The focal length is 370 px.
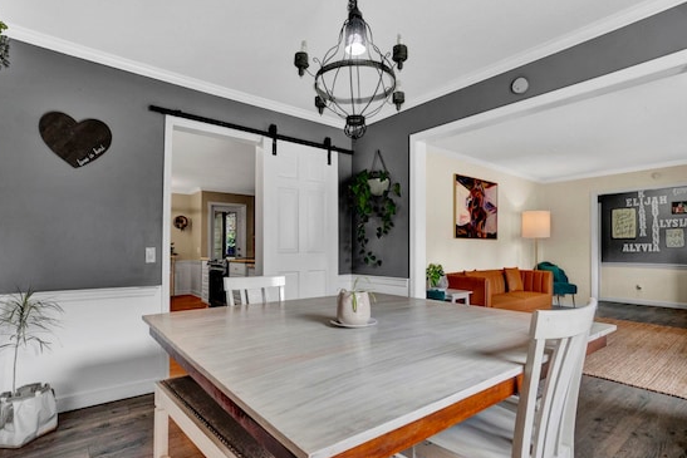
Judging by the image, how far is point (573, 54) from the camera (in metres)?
2.42

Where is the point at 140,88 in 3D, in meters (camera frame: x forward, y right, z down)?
(2.85, -1.54, -1.06)

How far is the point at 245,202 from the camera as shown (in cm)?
873

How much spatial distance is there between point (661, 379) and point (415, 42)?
3.28 meters

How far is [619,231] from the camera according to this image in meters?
6.66

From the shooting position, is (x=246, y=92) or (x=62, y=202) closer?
(x=62, y=202)

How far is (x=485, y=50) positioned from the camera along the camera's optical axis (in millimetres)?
2604

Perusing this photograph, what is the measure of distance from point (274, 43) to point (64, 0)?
116 cm

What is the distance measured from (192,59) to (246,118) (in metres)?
0.71

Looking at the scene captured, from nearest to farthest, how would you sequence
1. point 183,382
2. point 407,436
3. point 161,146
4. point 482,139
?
point 407,436
point 183,382
point 161,146
point 482,139

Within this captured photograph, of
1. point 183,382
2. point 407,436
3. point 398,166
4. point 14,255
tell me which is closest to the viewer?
point 407,436

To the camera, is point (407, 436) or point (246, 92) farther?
point (246, 92)

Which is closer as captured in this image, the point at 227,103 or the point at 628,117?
the point at 227,103

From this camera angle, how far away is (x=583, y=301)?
695cm

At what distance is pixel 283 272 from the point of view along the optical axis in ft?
11.7

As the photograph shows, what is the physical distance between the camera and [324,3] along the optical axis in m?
2.10

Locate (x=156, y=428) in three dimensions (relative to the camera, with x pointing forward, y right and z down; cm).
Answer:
(163, -84, 90)

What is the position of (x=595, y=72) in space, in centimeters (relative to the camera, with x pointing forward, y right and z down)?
(232, 157, -97)

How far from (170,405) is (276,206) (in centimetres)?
226

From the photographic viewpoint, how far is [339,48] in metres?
2.46

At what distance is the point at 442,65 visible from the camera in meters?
2.81

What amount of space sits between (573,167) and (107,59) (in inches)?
261

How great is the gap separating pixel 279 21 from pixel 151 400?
2710 mm
